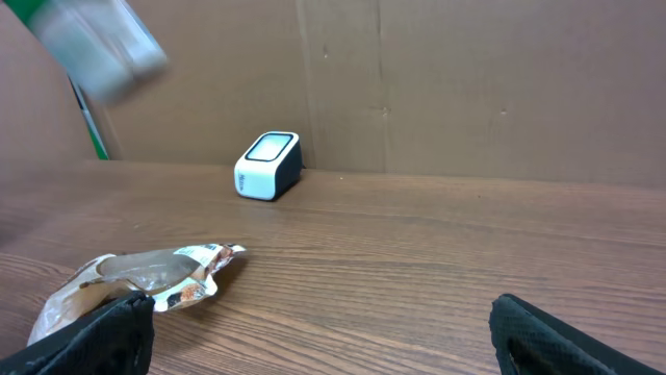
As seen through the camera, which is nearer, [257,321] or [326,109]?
[257,321]

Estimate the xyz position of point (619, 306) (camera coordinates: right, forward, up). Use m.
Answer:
(0.271, 0.312, -0.113)

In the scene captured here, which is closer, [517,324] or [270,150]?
[517,324]

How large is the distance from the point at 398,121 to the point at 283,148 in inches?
8.28

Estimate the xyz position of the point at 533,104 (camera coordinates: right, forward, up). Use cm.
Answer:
(31.2, 51.5, 12.5)

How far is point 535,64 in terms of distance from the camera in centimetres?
49.1

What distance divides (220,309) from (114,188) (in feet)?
1.74

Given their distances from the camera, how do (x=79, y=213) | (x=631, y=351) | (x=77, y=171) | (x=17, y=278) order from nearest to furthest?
1. (x=631, y=351)
2. (x=17, y=278)
3. (x=79, y=213)
4. (x=77, y=171)

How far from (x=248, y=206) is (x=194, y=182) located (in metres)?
0.20

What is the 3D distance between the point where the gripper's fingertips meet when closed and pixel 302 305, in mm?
279

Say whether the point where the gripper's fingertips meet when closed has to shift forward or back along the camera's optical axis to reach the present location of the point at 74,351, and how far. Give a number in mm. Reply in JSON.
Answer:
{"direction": "back", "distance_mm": 28}

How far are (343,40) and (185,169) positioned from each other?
0.47 metres

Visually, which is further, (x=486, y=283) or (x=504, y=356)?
(x=486, y=283)

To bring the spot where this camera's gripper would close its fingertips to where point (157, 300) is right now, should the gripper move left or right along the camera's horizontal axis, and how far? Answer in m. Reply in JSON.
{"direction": "left", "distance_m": 0.158}

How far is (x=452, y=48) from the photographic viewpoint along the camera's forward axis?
52.2 centimetres

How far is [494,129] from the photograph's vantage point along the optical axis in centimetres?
55.1

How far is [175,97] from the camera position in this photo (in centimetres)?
79.3

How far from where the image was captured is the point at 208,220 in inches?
21.77

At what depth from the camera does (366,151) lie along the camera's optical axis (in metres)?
0.65

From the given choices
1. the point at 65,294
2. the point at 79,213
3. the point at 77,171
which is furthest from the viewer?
the point at 77,171

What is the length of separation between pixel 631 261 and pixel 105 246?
0.69 metres

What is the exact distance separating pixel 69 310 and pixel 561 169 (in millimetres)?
674

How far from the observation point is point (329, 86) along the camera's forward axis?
62.4 cm

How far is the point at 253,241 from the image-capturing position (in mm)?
482

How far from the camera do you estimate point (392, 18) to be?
0.53 m

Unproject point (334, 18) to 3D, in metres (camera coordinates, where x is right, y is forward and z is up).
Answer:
(0.008, 0.567, 0.283)

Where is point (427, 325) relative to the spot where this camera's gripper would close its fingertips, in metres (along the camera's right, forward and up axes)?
(0.092, 0.222, -0.097)
